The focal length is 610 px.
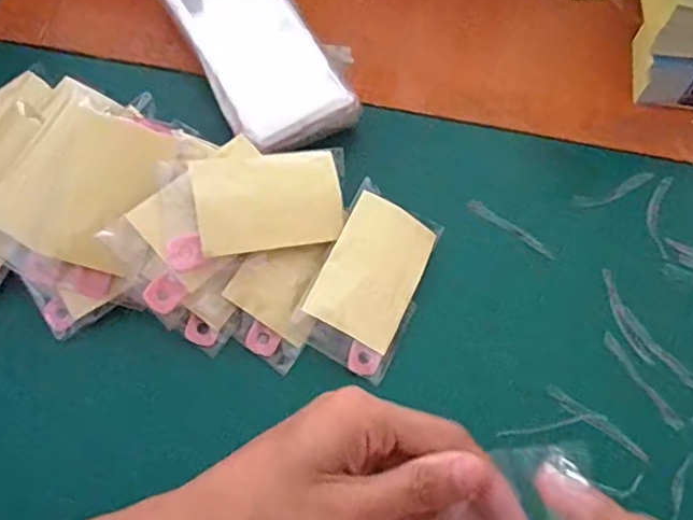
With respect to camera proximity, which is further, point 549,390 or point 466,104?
point 466,104

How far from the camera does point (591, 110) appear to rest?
46.2 centimetres

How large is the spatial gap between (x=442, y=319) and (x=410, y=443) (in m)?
0.176

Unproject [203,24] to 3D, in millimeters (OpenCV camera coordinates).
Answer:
(-103, -171, 439)

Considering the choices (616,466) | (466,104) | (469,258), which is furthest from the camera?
(466,104)

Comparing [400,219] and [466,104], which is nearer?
[400,219]

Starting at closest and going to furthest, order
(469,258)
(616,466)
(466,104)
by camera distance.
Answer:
1. (616,466)
2. (469,258)
3. (466,104)

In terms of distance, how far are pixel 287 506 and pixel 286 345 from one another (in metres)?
0.178

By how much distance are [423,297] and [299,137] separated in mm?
138

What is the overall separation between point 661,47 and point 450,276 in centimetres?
21.9

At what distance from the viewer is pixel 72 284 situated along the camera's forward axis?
1.234ft

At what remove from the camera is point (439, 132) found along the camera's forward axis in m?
0.458

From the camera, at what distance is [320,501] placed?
0.691ft

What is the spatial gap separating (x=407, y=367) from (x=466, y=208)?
0.124 meters

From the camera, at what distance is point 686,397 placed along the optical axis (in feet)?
1.242

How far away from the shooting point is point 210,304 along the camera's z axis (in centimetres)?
37.8

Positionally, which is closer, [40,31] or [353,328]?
[353,328]

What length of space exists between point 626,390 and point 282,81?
0.997 ft

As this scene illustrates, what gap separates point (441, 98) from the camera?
469mm

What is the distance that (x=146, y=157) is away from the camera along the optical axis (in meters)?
0.370

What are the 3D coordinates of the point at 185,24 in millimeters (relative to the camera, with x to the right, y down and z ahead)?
(-116, -171, 438)

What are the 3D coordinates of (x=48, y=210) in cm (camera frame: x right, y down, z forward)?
(-18.4, -3.1, 37.4)

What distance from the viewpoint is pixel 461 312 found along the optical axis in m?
0.396
